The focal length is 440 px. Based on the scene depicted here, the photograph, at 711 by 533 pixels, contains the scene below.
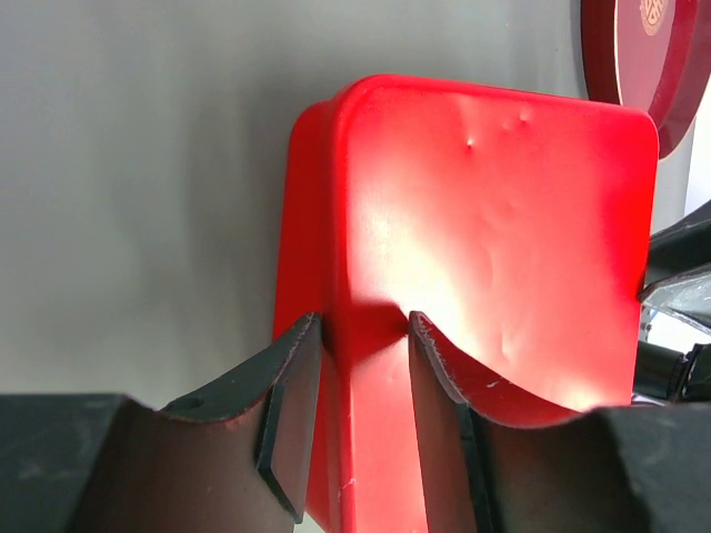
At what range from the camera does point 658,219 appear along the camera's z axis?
21.67 inches

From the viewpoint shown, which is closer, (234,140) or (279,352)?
(279,352)

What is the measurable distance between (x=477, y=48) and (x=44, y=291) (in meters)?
0.239

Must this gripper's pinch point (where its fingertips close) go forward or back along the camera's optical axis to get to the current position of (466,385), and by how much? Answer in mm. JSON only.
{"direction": "back", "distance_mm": 66}

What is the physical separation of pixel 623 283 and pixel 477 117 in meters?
0.125

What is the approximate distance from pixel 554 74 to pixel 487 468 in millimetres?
328

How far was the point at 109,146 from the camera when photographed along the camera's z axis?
136mm

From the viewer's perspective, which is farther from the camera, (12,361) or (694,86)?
(694,86)

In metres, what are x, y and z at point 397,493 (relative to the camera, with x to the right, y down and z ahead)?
(0.013, 0.084, 0.159)

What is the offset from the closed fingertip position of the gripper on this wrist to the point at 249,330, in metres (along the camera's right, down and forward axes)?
(-0.048, 0.008, 0.034)

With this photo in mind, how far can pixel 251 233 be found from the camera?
0.175 metres

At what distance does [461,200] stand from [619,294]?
0.116 metres

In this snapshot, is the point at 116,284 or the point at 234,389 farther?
the point at 116,284

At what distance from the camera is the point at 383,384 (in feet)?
0.488

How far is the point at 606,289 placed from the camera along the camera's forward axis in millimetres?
208

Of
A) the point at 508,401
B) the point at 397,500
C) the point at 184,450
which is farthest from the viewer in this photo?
the point at 397,500

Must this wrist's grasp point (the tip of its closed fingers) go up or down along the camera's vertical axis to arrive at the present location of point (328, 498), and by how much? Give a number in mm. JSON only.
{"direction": "down", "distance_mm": 67}

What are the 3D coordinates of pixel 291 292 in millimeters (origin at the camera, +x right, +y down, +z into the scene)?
(-27, 10, 170)

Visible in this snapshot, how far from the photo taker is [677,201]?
592 millimetres

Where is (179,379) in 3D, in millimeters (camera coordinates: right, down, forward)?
(-70, 43, 167)

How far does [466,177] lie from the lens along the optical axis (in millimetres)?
155

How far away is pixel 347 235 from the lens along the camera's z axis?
0.136m

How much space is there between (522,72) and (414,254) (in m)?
0.200

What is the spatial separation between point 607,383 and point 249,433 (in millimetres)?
211

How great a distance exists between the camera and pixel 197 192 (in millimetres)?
157

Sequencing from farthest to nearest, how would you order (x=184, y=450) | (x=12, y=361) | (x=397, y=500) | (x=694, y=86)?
(x=694, y=86) → (x=397, y=500) → (x=12, y=361) → (x=184, y=450)

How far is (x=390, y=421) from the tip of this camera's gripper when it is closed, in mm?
36
